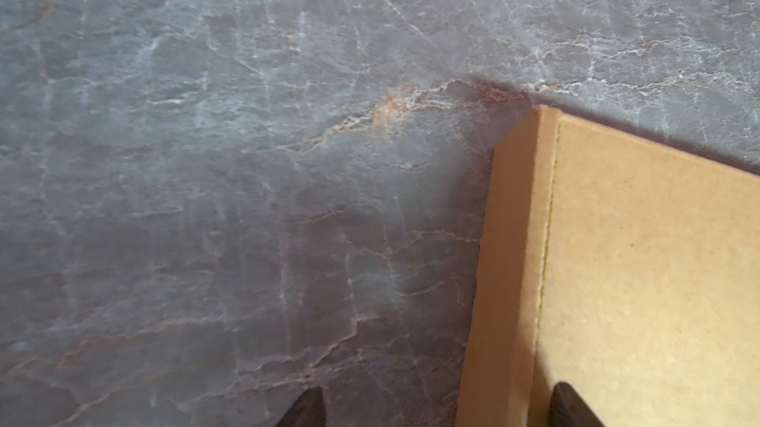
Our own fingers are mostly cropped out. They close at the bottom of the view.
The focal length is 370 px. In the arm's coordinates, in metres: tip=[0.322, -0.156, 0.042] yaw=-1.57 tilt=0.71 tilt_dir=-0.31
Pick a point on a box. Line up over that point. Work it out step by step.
Box: pixel (747, 318)
Going straight down, the gripper lands at: (406, 375)
Offset right in the picture ≈ 0.103 m
Offset up in the picture ≈ 0.019 m
Picture right, in the arm's axes = (cos(yaw), sin(yaw)) = (cos(-1.57), sin(-1.57)) = (0.001, -1.000)
Picture up, in the arm's axes = (-sin(yaw), cos(yaw)) = (1.000, 0.001)
Move = offset right × picture right + offset up × picture up = 0.103 × (0.001, -1.000) + 0.019 × (1.000, 0.001) = (0.019, -0.103) m
New position = tip + move = (0.322, -0.156) + (0.019, -0.103) = (0.341, -0.259) m
Length of the move = √(0.019² + (-0.103)²) = 0.105 m
Lined up already (within 0.02 m)? 0.105 ≥ 0.02, so no
